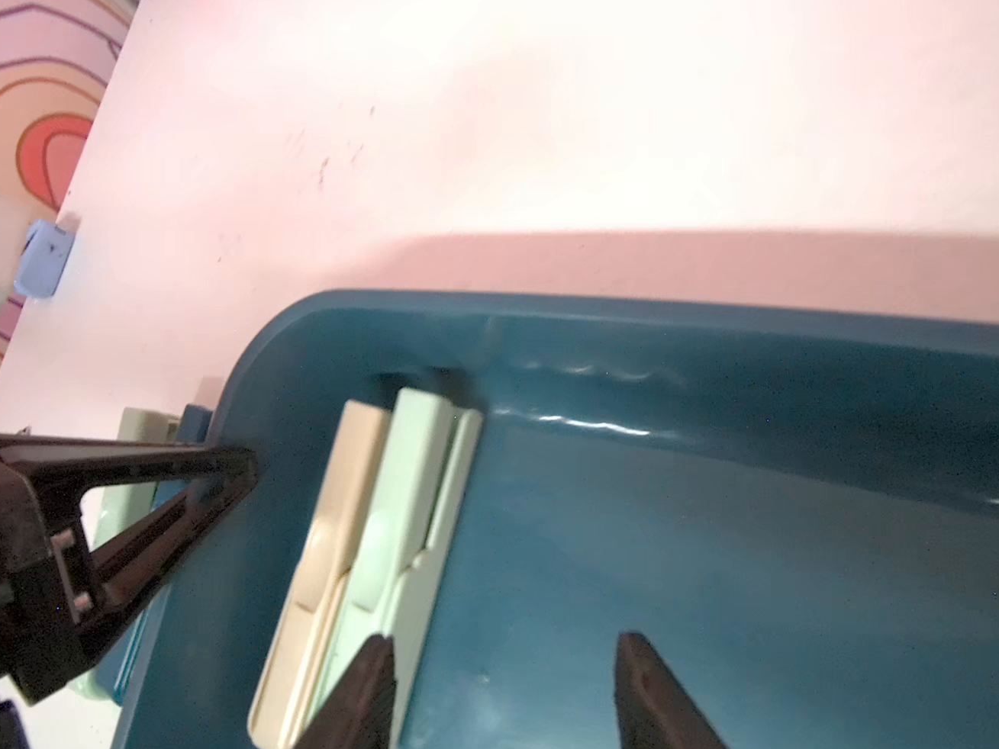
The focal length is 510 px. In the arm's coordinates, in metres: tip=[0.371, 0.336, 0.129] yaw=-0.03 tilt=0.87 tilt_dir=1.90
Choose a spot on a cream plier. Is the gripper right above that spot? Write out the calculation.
Cream plier: pixel (333, 532)
Spot straight below the gripper: (622, 614)
Offset right in the image: about -0.110 m
Offset up in the image: about 0.027 m
Image right, in the arm's axes = (cos(yaw), sin(yaw)) = (cos(-0.03), sin(-0.03)) = (1.000, -0.030)
Image up, in the arm's axes = (-sin(yaw), cos(yaw)) = (0.030, 1.000)
Move = offset right * image right + offset up * image up = -0.110 * (1.000, -0.030) + 0.027 * (0.030, 1.000) = (-0.109, 0.030) m
Target = tip + move = (0.371, 0.336) + (-0.109, 0.030) = (0.262, 0.366) m
Distance to move = sqrt((-0.109)^2 + 0.030^2) = 0.113 m
Lined up (within 0.02 m)? 0.113 >= 0.02, so no
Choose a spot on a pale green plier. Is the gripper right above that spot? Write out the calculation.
Pale green plier: pixel (420, 484)
Spot straight below the gripper: (622, 614)
Offset right in the image: about -0.070 m
Offset up in the image: about 0.044 m
Image right, in the arm's axes = (cos(yaw), sin(yaw)) = (cos(-0.03), sin(-0.03)) = (1.000, -0.030)
Image up, in the arm's axes = (-sin(yaw), cos(yaw)) = (0.030, 1.000)
Move = offset right * image right + offset up * image up = -0.070 * (1.000, -0.030) + 0.044 * (0.030, 1.000) = (-0.069, 0.046) m
Target = tip + move = (0.371, 0.336) + (-0.069, 0.046) = (0.302, 0.382) m
Distance to move = sqrt((-0.069)^2 + 0.046^2) = 0.083 m
Lined up (within 0.02 m)? 0.083 >= 0.02, so no
